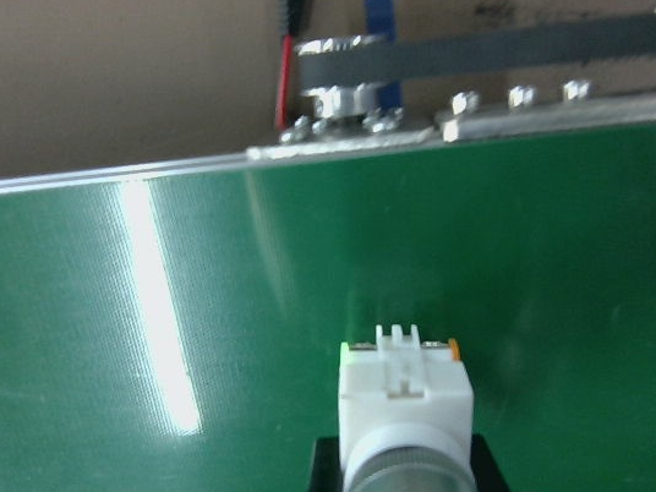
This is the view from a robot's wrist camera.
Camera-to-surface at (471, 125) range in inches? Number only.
5.8
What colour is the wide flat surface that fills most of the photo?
The wide flat surface is green.
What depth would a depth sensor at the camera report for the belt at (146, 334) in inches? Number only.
6.8
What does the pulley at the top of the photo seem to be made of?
The pulley seems to be made of shiny metal.
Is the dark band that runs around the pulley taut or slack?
Pulled taut
